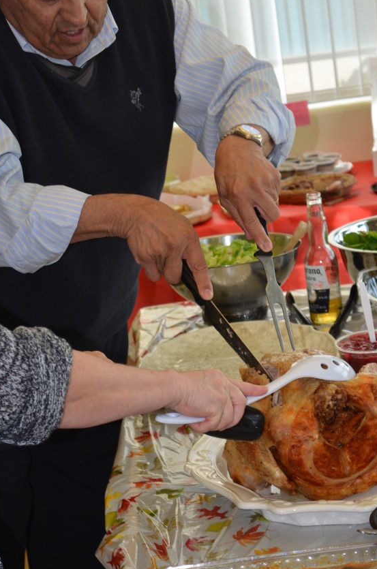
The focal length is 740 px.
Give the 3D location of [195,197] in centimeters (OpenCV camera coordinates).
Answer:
(4, -44, 371)

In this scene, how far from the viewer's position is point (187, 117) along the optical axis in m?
1.98

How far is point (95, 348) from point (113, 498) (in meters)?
0.69

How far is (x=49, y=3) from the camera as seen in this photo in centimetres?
154

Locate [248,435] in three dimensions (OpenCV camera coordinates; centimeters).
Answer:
(8, 21, 101)

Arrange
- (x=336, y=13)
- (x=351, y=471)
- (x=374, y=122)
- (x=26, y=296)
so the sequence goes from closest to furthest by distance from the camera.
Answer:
1. (x=351, y=471)
2. (x=26, y=296)
3. (x=374, y=122)
4. (x=336, y=13)

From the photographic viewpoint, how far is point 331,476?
1054mm

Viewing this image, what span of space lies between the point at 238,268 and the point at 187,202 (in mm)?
1838

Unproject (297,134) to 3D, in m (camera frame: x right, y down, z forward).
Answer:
(0.69, -0.95, 4.64)

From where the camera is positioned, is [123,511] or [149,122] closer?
[123,511]

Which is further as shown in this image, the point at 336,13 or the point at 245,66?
the point at 336,13

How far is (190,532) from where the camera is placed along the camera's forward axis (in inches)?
43.4

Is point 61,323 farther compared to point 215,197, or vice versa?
point 215,197

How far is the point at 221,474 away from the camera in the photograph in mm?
1155

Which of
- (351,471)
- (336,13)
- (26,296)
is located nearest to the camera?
(351,471)

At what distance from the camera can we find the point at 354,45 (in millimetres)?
4771

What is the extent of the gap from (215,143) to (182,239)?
0.61 m

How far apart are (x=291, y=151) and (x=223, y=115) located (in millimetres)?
2950

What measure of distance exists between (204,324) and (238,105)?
629 mm

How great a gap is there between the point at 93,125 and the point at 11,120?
22 cm

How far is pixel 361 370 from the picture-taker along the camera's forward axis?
1.16 m

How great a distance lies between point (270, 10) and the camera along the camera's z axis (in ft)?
15.6

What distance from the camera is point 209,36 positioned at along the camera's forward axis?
193 cm
